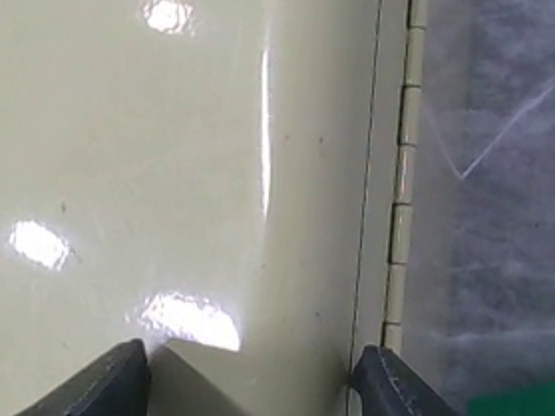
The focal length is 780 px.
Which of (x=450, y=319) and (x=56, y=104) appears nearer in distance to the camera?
(x=56, y=104)

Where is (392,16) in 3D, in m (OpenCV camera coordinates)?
(0.023, -0.038, 0.160)

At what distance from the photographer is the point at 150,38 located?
158 millimetres

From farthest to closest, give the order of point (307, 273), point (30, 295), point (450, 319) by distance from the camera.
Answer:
point (450, 319) → point (30, 295) → point (307, 273)

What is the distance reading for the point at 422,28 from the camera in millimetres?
167

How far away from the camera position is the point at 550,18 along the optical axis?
0.330 m

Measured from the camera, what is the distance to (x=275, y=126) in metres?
0.144

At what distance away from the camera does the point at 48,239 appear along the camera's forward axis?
0.164 m

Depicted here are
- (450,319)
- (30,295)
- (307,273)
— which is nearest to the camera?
(307,273)

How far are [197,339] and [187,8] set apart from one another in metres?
0.064

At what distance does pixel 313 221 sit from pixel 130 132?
0.140ft

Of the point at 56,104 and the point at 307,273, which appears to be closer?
the point at 307,273

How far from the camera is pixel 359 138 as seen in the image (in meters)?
0.149

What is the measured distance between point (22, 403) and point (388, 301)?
0.080m

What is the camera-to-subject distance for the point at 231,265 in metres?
0.145

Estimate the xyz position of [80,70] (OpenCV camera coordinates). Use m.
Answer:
(-0.041, -0.028, 0.164)

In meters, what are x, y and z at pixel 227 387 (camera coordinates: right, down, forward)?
(-0.009, 0.033, 0.142)

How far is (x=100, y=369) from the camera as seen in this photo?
128mm

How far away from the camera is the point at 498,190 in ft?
1.077

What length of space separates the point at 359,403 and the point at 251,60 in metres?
0.068

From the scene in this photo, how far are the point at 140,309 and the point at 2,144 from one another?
0.051 m

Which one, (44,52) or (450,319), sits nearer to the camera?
(44,52)

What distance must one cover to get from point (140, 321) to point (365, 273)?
0.045 metres
